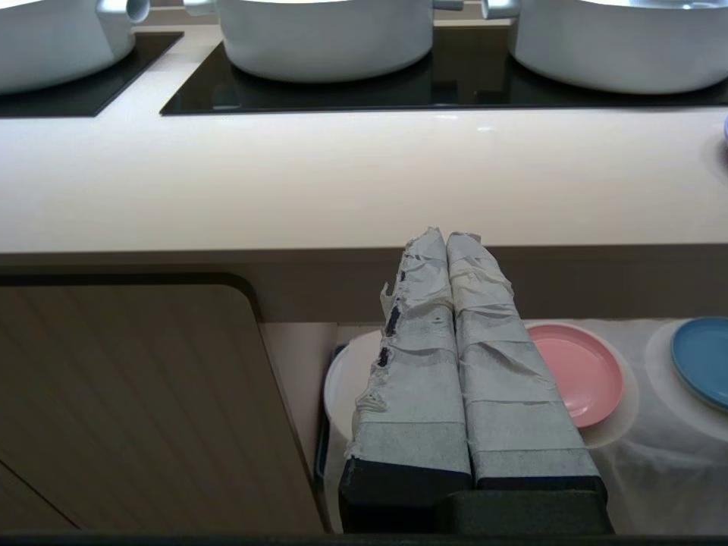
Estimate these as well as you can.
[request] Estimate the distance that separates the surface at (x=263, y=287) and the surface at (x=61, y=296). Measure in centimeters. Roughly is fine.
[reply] That's roughly 19 cm.
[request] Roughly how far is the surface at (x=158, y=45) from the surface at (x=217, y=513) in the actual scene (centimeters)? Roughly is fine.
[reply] Around 77 cm, point to point.
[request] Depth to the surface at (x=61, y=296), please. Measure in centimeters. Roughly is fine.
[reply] The camera is 48 cm from the surface at (x=61, y=296).
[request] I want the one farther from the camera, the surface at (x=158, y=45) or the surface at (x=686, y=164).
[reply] That would be the surface at (x=158, y=45).
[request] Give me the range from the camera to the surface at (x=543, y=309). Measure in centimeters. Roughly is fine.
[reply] Close to 45 cm.
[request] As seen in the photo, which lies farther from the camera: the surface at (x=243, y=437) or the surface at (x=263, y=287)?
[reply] Farther: the surface at (x=243, y=437)
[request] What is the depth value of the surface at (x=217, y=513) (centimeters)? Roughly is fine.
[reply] Depth: 79 cm.
